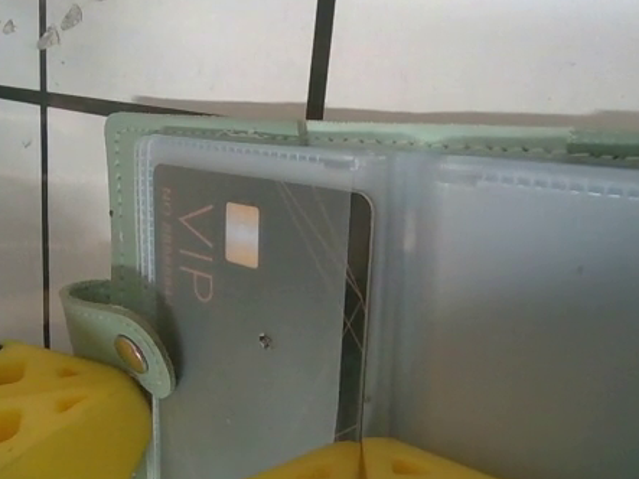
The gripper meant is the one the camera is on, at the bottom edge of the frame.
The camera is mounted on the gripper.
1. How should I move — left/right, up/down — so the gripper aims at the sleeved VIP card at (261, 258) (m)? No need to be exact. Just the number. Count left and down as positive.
(0.02, -0.03)
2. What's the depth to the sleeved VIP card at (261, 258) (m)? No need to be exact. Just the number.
0.10
